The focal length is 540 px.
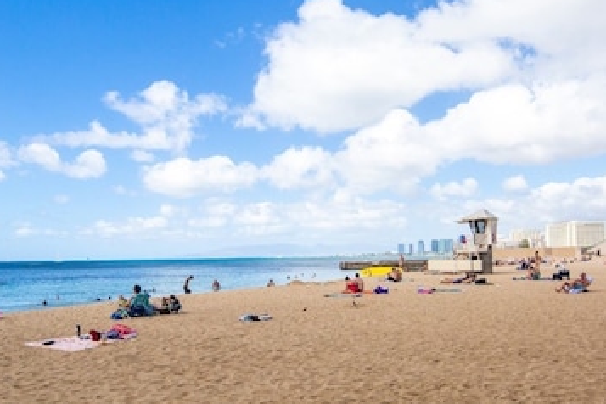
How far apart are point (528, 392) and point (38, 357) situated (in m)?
9.36

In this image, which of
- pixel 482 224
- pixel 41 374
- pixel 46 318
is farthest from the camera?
pixel 482 224

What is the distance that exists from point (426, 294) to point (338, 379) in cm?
1504

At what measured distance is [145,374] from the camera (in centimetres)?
911

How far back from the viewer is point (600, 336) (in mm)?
11359

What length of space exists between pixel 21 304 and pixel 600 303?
32.0 metres

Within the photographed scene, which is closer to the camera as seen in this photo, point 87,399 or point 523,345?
point 87,399

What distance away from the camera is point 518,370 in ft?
28.1

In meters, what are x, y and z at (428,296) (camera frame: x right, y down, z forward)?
(5.12, 3.90, 22.01)

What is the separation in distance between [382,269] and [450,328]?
1240 inches

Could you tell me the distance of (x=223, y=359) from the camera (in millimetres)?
10216

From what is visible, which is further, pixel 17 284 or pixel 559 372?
pixel 17 284

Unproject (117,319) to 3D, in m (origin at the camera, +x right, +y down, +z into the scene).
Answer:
(-5.95, 3.82, 17.01)

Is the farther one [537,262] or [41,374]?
[537,262]

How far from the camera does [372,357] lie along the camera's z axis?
32.8 feet

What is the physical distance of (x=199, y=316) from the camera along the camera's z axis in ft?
57.3

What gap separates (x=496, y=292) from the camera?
22.7 metres

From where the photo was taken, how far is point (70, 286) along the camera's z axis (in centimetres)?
5648

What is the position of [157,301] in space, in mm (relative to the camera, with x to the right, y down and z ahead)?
(-6260, 4290, 22738)

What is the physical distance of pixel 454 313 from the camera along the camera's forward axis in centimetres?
1609

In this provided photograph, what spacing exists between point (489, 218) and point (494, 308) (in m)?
17.6

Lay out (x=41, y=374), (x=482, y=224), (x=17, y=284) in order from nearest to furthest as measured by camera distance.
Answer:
(x=41, y=374) < (x=482, y=224) < (x=17, y=284)

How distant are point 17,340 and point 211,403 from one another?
28.4ft
